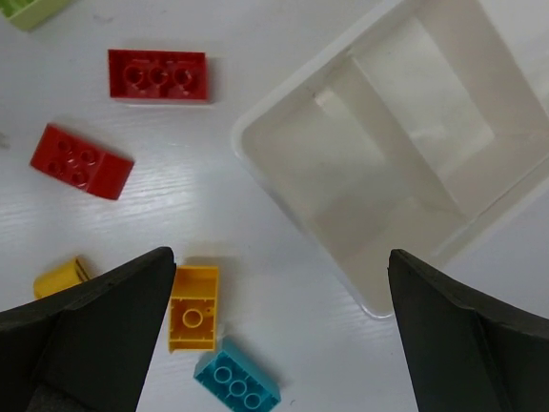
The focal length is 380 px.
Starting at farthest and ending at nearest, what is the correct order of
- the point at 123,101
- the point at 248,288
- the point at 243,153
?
1. the point at 248,288
2. the point at 123,101
3. the point at 243,153

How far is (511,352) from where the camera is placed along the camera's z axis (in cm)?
6.2

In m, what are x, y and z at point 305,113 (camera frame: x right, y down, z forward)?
(0.024, -0.071, 0.287)

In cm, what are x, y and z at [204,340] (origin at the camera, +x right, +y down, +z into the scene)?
(-4.8, 9.2, 25.7)

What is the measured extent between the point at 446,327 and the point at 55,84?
0.959 ft

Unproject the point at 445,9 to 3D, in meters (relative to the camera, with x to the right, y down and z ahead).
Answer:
(0.118, -0.136, 0.252)

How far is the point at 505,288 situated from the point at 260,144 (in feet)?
0.81

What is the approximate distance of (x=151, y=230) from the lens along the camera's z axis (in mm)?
287

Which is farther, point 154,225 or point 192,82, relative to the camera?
point 154,225

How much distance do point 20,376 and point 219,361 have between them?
9.04 inches

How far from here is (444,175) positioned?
0.991 ft

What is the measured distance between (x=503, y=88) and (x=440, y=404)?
0.24 m

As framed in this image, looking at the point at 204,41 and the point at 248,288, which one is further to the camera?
the point at 248,288

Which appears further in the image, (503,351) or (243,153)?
(243,153)

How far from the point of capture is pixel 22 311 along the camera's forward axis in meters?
0.09

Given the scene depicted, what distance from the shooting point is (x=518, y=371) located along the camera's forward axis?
0.197 feet

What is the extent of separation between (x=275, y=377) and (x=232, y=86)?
23.5 cm

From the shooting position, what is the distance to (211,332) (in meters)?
0.26

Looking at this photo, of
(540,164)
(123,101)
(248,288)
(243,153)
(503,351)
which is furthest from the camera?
(248,288)

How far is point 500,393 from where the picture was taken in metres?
0.07

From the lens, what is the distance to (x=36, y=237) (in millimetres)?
281

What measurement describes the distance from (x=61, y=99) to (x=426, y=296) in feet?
0.91

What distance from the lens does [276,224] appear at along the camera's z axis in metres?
0.29
